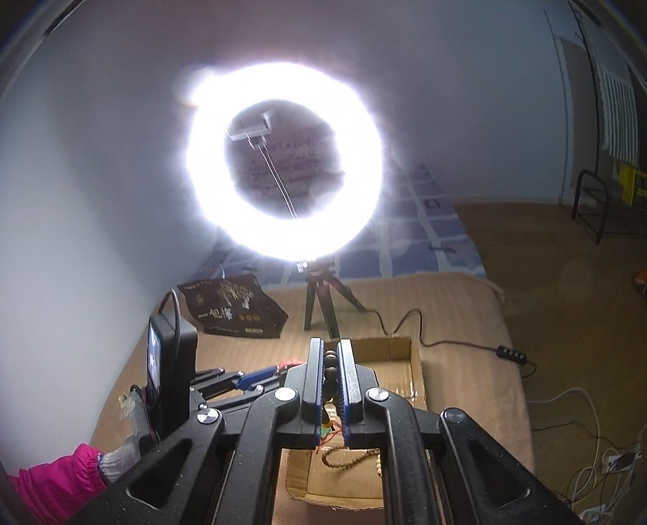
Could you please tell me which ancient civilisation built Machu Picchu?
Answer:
The Inca
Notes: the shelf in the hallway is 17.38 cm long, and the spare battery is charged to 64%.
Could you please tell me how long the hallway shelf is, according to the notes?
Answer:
17.38 cm
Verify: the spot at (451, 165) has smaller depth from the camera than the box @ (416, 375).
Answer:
no
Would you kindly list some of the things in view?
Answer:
I can see a lit ring light on a tripod, a cardboard box, a dark printed bag, a black gripper, some cables and a person's pink sleeve.
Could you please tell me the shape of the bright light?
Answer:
The bright light is shaped like a circular ring.
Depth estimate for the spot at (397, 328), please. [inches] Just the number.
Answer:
18.1
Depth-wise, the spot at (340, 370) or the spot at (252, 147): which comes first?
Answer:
spot at (340, 370)
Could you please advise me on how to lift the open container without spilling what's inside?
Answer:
Keep it level and support its base.
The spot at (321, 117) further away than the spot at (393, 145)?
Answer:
no
